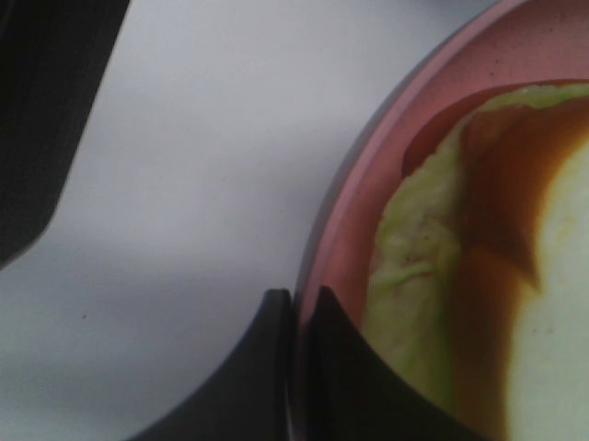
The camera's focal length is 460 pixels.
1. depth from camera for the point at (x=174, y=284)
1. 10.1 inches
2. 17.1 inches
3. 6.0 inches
1.
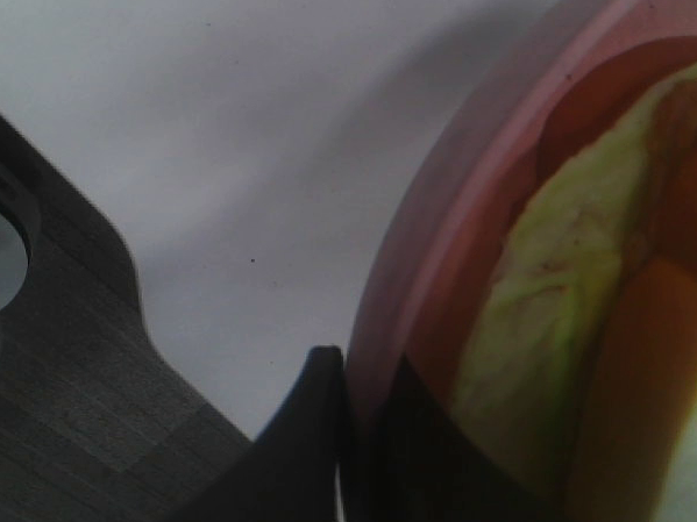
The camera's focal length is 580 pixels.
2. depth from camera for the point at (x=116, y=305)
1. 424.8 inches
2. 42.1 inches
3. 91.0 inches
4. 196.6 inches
2.
